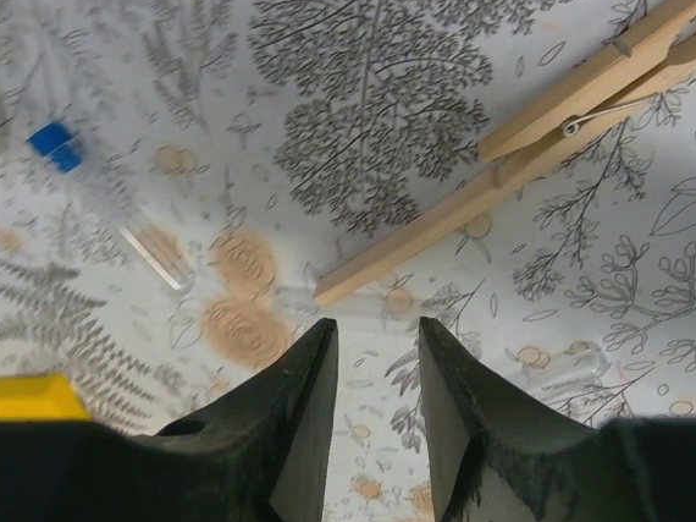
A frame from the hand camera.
- Is the wooden clothespin in the direction the gripper goes when it moves left in the camera image?
- No
- Would turning the camera right reduce the error in centring the bottle at column 100, row 199?
- No
- If they were matching objects, which would take up more pixels in this wrist-camera shot, the wooden clothespin or the bottle at column 100, row 199?
- The wooden clothespin
- From the camera's viewpoint, would 'go right of the wooden clothespin' be a good hint for finding the blue cap at column 50, row 141?
- No
- Reading the picture downward from its upper edge, which comes last, the wooden clothespin or the bottle at column 100, row 199?
- The bottle
- If a depth map placed the bottle at column 100, row 199 at the distance where the wooden clothespin really is, would the mapped distance for the bottle at column 100, row 199 be too high or too low?
- Too low
